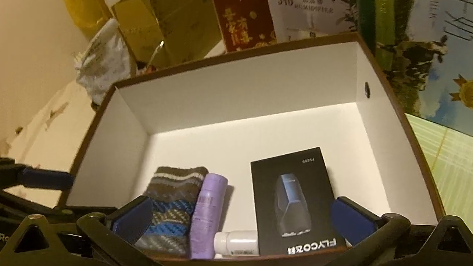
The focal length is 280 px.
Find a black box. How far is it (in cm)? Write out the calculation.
Pixel: (293, 192)
Endpoints: (255, 210), (333, 195)
Apparent size = sqrt((333 - 255)^2 + (210 - 195)^2) = 79 px
Real size ≈ 7.8 cm
Depth = focal length * real size / apparent size = 280 * 7.8 / 79 = 27.6 cm
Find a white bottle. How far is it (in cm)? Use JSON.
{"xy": [240, 242], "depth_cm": 26.1}
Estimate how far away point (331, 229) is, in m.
0.228
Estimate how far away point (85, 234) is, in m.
0.074
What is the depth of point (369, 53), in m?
0.270
